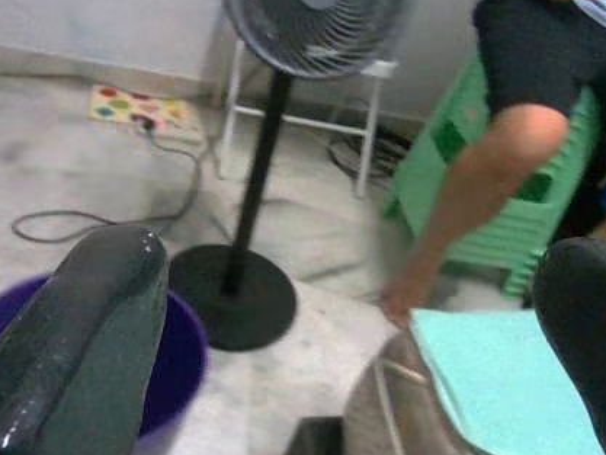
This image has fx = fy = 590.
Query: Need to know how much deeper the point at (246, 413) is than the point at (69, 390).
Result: Approximately 95.7 cm
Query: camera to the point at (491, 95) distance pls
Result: Approximately 104.4 cm
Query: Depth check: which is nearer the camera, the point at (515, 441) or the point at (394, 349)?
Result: The point at (515, 441)
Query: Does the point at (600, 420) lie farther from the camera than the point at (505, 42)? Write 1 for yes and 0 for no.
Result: 0
